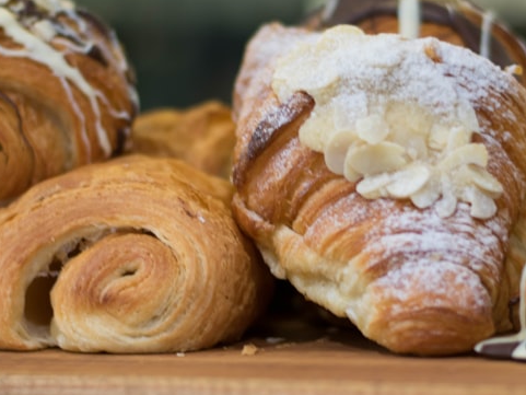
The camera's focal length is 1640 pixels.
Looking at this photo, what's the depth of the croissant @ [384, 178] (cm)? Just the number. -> 49.9
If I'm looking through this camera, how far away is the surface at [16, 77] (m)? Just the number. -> 0.559
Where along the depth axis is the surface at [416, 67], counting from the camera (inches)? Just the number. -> 20.1
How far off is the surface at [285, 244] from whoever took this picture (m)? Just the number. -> 0.512
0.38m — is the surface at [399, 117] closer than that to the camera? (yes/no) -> No.
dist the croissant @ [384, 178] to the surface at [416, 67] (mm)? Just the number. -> 39
